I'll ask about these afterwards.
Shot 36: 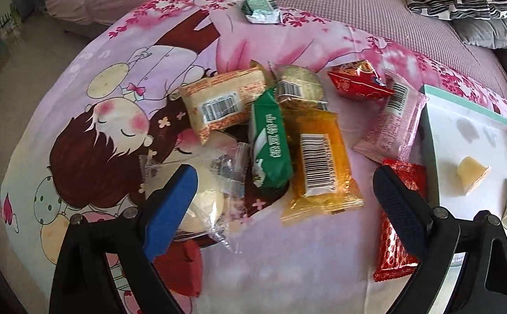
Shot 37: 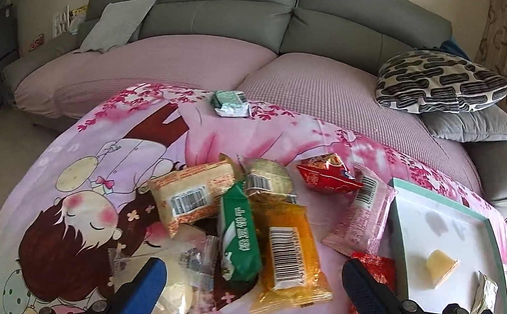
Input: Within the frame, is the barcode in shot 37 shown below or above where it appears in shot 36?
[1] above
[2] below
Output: 2
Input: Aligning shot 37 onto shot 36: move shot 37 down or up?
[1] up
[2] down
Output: 1
